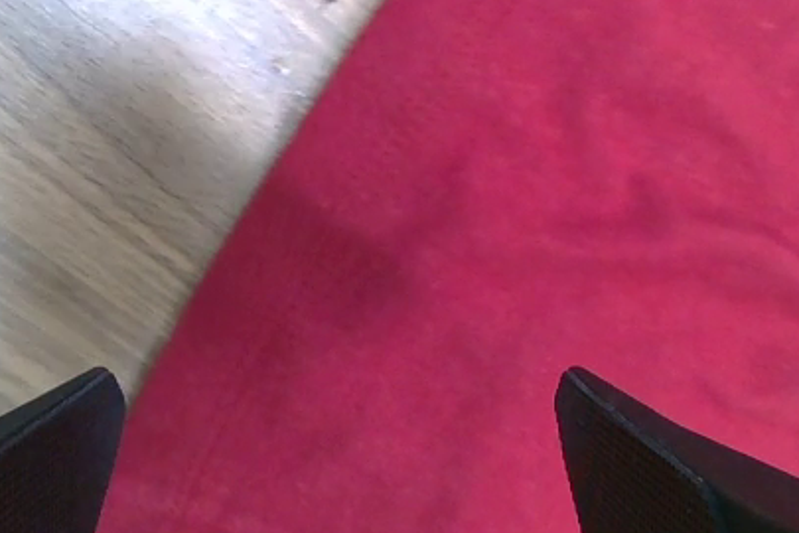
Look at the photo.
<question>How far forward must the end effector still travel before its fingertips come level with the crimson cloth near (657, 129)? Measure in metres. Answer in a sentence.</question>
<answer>Along the tool axis, the crimson cloth near (657, 129) sits beyond the tool tip by 0.073 metres.</answer>
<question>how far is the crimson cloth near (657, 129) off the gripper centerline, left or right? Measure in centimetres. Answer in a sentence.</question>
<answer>For the fingers to line up with the crimson cloth near (657, 129), the hand should shift 7.9 centimetres to the right.</answer>
